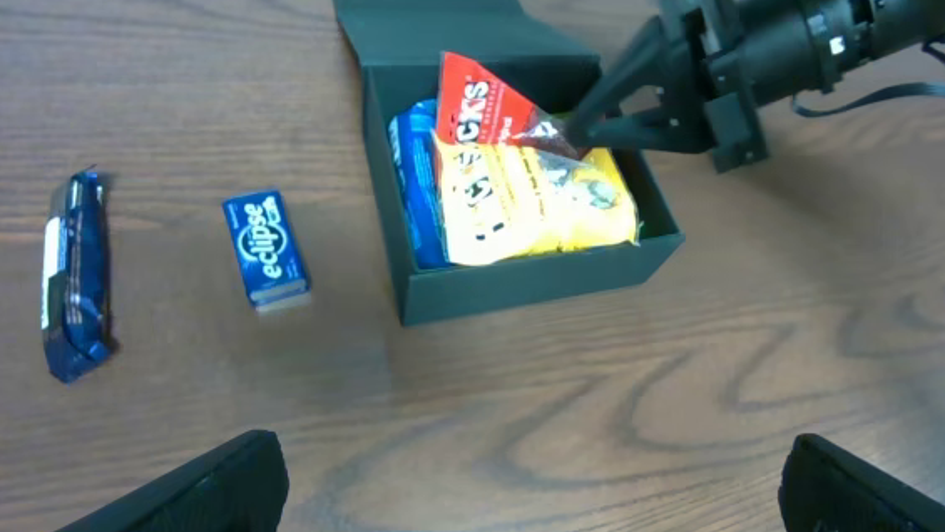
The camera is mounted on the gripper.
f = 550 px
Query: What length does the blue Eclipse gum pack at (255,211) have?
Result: 8.3 cm
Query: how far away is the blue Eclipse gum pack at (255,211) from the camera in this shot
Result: 38.2 cm
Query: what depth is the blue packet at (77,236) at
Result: 34.3 cm
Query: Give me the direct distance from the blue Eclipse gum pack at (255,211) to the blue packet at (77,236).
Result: 10.4 cm
